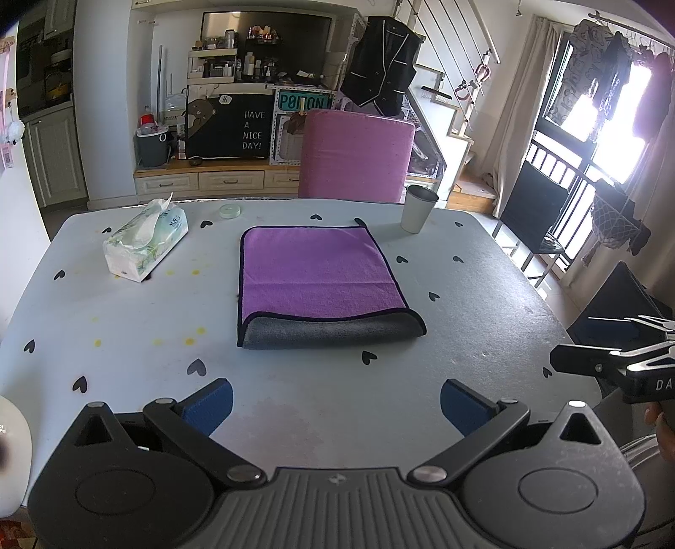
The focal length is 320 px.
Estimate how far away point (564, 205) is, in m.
1.413
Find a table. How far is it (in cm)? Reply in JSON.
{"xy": [127, 321], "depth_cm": 42.9}
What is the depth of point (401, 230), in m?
0.754
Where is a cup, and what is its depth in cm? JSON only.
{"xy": [418, 209], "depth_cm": 70.2}
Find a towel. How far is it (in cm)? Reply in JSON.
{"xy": [314, 277], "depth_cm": 57.2}
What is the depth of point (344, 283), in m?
0.576
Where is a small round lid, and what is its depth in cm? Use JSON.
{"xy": [230, 210], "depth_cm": 66.9}
